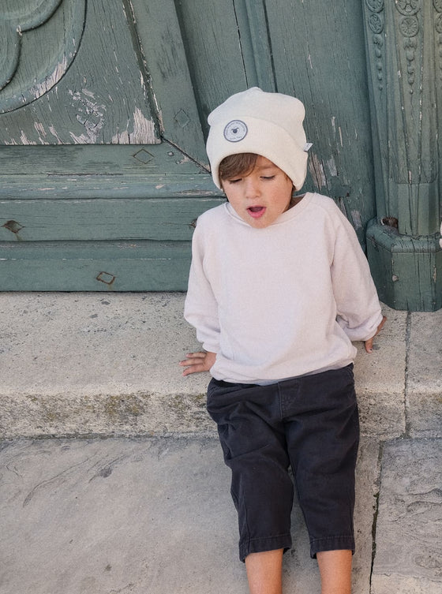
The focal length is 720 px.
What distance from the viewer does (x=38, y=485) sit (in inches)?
83.5

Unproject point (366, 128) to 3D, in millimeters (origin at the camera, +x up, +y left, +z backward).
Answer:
(492, -424, -2105)

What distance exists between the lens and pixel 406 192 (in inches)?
81.9

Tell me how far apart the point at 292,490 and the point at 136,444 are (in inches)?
24.2

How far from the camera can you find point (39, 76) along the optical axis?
2.28 m

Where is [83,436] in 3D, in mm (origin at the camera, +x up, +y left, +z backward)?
(-440, 434, -2279)

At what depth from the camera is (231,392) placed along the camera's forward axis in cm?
192

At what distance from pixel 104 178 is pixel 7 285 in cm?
61

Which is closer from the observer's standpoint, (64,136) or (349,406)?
(349,406)

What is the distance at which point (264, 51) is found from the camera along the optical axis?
2.03 m

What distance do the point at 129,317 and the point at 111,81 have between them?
781 mm

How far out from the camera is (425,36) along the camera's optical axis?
182 centimetres

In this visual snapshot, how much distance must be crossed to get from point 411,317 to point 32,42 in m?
1.44

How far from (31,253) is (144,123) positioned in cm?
69

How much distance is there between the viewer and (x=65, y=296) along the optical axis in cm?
268

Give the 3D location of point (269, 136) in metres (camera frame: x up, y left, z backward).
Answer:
(0.38, -0.12, -1.72)

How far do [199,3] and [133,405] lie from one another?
1184mm

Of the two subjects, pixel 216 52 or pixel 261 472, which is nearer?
pixel 261 472

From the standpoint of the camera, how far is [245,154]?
5.72 feet

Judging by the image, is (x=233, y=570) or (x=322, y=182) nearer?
(x=233, y=570)

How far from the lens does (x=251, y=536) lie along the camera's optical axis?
1.69m
